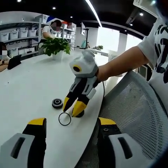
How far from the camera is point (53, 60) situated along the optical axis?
824mm

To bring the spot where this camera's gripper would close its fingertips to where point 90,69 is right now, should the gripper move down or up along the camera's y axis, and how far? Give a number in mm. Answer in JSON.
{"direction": "up", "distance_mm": 101}

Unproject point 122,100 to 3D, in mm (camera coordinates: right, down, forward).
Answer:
(147, 61, 249)

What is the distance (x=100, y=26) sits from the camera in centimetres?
413.0

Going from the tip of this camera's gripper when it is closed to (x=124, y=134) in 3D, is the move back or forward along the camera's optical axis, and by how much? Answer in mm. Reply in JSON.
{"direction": "back", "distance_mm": 56}

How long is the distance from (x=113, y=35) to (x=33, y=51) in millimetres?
5190

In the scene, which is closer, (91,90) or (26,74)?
(91,90)

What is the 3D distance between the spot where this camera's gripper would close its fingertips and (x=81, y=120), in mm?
138

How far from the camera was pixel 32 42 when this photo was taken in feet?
6.735

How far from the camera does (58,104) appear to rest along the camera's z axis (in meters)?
0.256

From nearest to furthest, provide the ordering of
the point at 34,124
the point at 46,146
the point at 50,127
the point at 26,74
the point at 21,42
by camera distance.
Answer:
the point at 34,124 → the point at 46,146 → the point at 50,127 → the point at 26,74 → the point at 21,42

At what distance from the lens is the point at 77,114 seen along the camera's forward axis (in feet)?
0.636

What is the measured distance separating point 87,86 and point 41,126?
169 millimetres

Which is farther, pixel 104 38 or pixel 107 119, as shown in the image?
pixel 104 38

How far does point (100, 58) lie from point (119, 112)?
1242 mm

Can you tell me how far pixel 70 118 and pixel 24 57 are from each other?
9.331 ft

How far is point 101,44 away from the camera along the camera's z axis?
4.804 meters

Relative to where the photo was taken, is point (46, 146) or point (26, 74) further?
point (26, 74)

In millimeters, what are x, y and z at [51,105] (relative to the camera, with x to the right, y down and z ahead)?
(-130, 88, 265)

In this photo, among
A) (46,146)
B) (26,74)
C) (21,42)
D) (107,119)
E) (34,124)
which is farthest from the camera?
(21,42)

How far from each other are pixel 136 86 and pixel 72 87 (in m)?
0.228

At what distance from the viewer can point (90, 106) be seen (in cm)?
30.2

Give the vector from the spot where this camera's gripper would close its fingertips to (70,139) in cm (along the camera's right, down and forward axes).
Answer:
(-2.3, 10.2, 5.5)

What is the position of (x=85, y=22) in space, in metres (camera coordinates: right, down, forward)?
(0.293, -4.566, 4.124)

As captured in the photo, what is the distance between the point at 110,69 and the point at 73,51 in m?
1.682

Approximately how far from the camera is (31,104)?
243 millimetres

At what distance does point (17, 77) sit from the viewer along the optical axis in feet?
1.305
